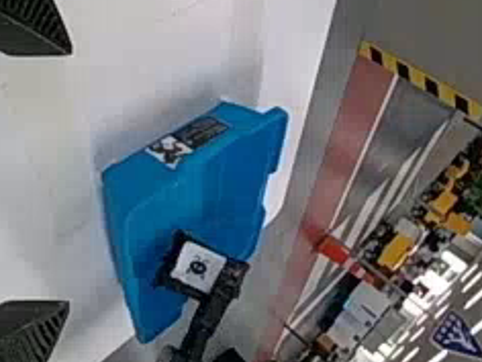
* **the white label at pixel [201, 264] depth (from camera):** 54 centimetres.
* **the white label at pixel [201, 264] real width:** 5 centimetres.
